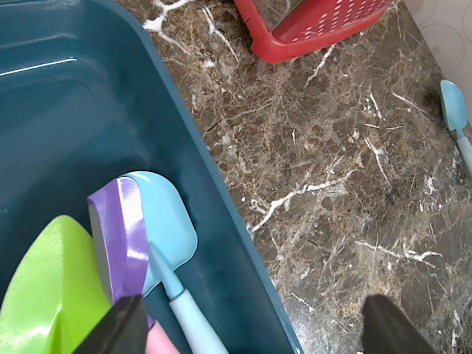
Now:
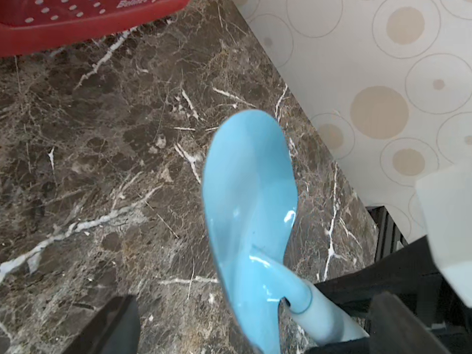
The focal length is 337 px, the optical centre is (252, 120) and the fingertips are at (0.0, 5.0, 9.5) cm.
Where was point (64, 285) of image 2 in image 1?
[302, 225]
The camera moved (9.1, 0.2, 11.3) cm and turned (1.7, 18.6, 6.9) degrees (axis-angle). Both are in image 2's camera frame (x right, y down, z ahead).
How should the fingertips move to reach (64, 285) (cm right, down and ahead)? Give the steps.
Match in image 1: (302, 225)
Lens distortion: small
Without the rotation = (302, 225) rotated by (-1.7, -18.6, -6.9) degrees = (205, 236)
Parallax in x = 205 - 64 = 141 px
Pixels from centre = 205 - 252 = -47 px
Depth = (focal length * move right - pixels from centre * move ahead) / parallax = (337 * 9.1 - (-47) * 11.3) / 141 = (3066.7 - (-531.1)) / 141 = 3597.8 / 141 = 25.5 cm
Right of the camera ≈ -14.3 cm
Down from the camera ≈ 11.7 cm
Offset = (right, down, depth) - fingertips = (-14.3, 11.7, 25.5) - (0.0, 5.0, 9.5) = (-14.3, 6.7, 16.0) cm
Would closing now pinch that exact spot? no
